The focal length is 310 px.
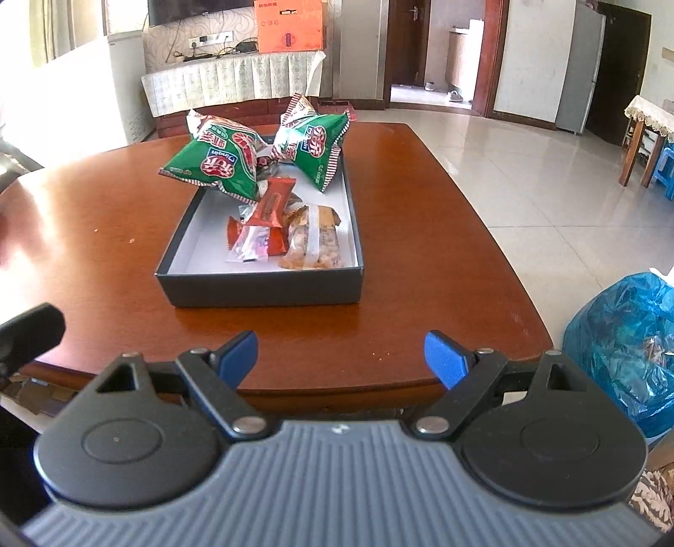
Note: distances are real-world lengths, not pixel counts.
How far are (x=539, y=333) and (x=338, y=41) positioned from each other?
7.723 ft

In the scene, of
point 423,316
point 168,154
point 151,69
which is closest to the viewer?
point 423,316

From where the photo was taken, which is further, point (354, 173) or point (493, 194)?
point (493, 194)

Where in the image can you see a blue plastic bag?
(624, 341)

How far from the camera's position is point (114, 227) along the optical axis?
34.6cm

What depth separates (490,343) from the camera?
0.236 m

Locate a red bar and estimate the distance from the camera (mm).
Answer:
(272,204), 283 mm

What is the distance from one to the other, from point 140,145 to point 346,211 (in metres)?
0.556

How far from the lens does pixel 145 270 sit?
0.289m

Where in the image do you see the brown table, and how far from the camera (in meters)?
[421, 261], 0.309 meters

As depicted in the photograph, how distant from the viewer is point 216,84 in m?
1.668

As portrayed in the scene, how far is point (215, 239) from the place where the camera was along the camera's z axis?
308mm

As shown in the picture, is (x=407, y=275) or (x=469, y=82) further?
(x=469, y=82)

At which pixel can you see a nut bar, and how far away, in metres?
[316,242], 0.268 metres

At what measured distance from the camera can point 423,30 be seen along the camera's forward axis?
2827mm

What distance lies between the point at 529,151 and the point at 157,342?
2.407 metres

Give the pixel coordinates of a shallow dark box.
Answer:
(261, 288)

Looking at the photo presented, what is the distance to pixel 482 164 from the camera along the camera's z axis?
161.1cm

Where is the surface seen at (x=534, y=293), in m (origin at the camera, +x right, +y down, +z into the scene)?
(0.628, 0.110, 0.889)

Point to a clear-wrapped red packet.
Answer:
[253,242]

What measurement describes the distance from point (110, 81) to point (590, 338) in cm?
255.9

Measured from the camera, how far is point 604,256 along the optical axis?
41.44 inches

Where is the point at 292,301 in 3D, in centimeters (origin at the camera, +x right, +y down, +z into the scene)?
(-4.2, 3.4, 25.6)
